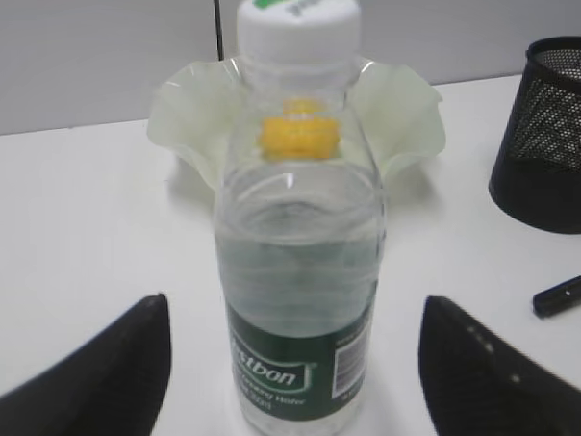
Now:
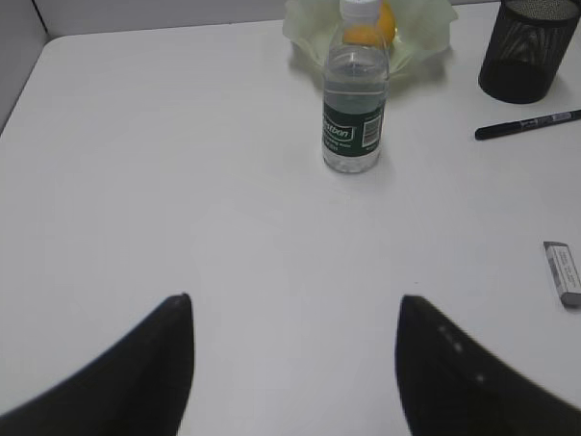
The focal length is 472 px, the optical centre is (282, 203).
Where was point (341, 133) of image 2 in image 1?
[276, 376]
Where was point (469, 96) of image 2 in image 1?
[487, 223]
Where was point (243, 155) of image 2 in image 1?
hidden
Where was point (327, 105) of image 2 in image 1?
[236, 313]
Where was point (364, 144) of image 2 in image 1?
[336, 392]
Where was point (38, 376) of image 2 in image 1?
out of view
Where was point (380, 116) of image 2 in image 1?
[368, 325]
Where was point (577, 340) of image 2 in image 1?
out of view
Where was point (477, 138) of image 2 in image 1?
[539, 313]
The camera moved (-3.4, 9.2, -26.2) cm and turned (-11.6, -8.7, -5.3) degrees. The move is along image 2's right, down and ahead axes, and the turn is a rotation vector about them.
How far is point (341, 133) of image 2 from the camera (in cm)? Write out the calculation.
Same point in image 1: (276, 376)
Lens distortion: small
Corrected for the turn = (276, 376) rotated by (11.6, 8.7, 5.3) degrees = (336, 277)
Disparity in y = 277 − 133 = 144 px
Pixels from centre = 277 − 203 = 74 px
Depth = (focal length × move down − pixels from centre × move ahead) / disparity = (472 × 9.2 − 74 × (-26.2)) / 144 = (4342.4 − (-1938.8)) / 144 = 6281.2 / 144 = 43.6 cm
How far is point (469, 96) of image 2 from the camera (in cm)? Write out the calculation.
Same point in image 1: (487, 223)
Lens distortion: small
Corrected for the turn = (487, 223) rotated by (11.6, 8.7, 5.3) degrees = (583, 149)
Disparity in x = 583 − 469 = 114 px
Pixels from centre = 583 − 282 = 301 px
Depth = (focal length × move right − pixels from centre × move ahead) / disparity = (472 × (-3.4) − 301 × (-26.2)) / 114 = (-1604.8 − (-7886.2)) / 114 = 6281.4 / 114 = 55.1 cm
